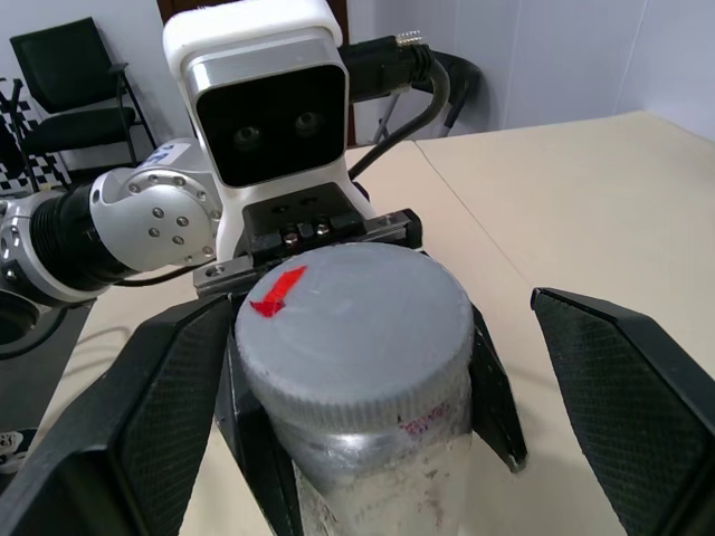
Estimate the camera's range to the spot at pixel (148, 165). I need it in inches. Answer in a sentence.
Answer: The camera is separated from the spot at pixel (148, 165) by 8.7 inches.
distance from camera to the lid at pixel (352, 328), in inches? Answer in a sentence.
Answer: Relative to the camera, the lid at pixel (352, 328) sits at a depth of 3.2 inches.
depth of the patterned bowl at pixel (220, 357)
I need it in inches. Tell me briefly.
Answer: I can't see the patterned bowl here.
From the camera, how far is the spot at pixel (661, 332), in inches? Answer in a sentence.
Answer: The spot at pixel (661, 332) has a depth from the camera of 2.8 inches.
